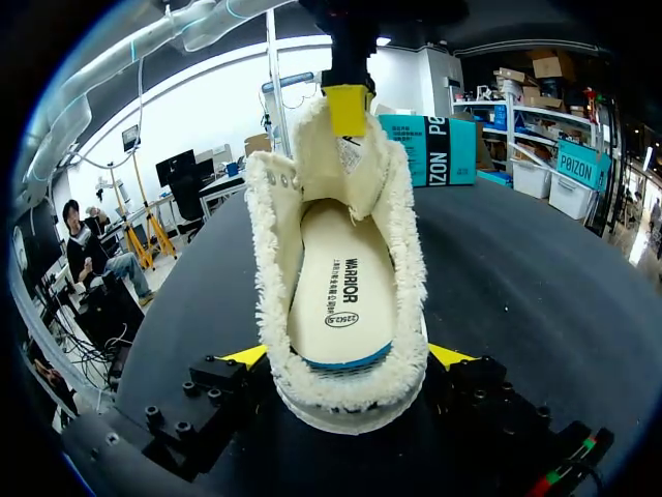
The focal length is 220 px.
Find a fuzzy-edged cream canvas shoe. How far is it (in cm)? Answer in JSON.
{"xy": [350, 382], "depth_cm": 6.7}
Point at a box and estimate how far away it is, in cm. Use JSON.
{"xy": [440, 144], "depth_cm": 35.1}
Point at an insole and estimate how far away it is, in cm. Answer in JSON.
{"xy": [341, 323], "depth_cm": 9.9}
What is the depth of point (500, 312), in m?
0.12
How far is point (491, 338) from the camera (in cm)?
10.8
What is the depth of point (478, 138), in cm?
166.2
